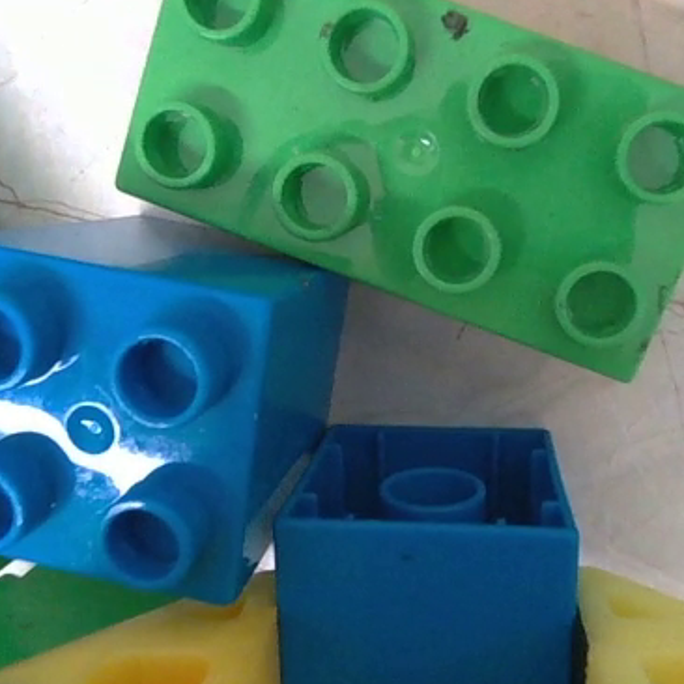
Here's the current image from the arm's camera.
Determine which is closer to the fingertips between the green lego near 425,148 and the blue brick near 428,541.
blue brick
